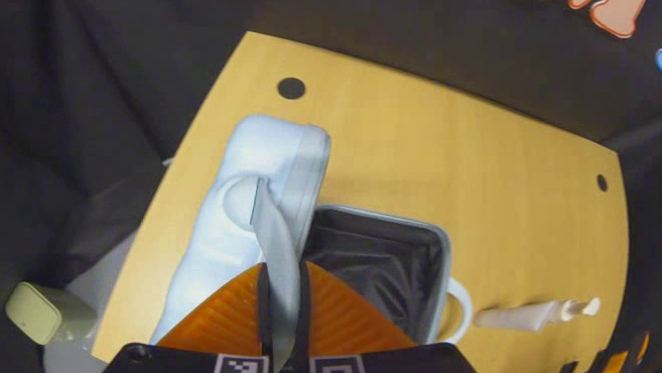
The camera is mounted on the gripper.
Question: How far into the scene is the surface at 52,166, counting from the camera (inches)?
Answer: Approximately 22.3 inches.

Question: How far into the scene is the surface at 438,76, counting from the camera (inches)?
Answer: Approximately 25.5 inches.

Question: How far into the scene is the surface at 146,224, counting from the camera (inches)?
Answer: Approximately 17.0 inches.

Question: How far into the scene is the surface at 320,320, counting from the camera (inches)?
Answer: Approximately 4.2 inches.

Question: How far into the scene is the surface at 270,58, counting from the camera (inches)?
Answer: Approximately 24.1 inches.

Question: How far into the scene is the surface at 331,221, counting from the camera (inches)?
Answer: Approximately 18.1 inches.

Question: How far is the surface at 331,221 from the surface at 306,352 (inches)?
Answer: Approximately 14.8 inches.

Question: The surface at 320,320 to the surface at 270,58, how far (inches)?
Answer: Approximately 24.8 inches.

